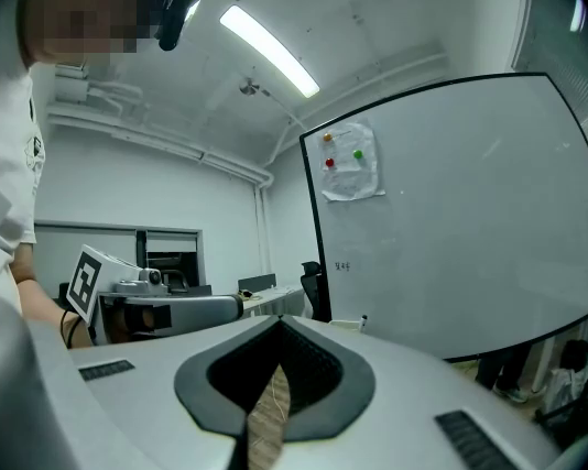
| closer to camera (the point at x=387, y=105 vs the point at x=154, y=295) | the point at x=154, y=295 |
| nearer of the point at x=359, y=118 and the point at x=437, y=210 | the point at x=437, y=210 |
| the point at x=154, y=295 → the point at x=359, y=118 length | 74 centimetres |
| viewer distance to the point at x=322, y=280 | 58 centimetres |
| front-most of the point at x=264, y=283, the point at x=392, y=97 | the point at x=392, y=97 |
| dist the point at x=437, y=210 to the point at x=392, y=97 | 43 centimetres |
